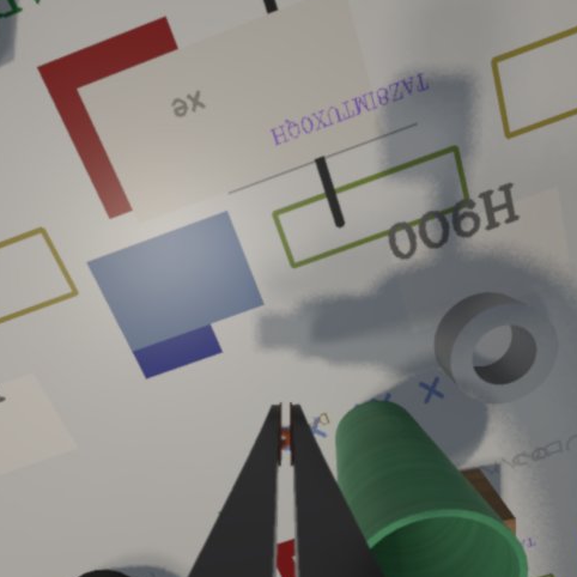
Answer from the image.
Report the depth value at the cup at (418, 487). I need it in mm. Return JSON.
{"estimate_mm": 132}
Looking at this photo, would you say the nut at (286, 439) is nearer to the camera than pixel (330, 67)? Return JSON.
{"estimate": false}
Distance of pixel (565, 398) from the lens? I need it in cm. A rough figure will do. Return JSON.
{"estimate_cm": 20}
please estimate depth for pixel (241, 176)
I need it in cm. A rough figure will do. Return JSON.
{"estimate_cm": 17}
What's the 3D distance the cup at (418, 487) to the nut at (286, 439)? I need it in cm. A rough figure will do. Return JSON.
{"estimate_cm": 9}
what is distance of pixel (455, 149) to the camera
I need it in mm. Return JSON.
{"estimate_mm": 165}
